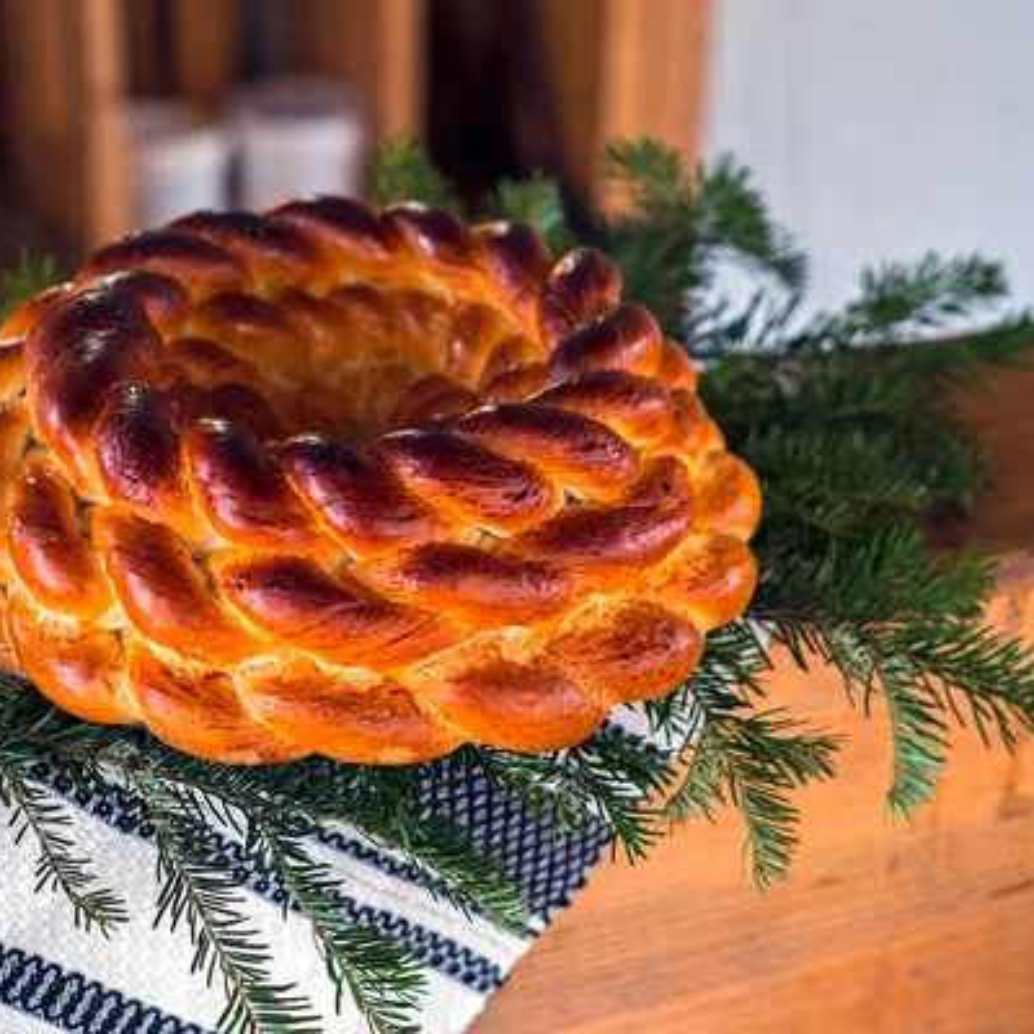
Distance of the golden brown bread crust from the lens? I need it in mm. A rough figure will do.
Depth: 925 mm.
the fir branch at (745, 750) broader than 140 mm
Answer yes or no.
no
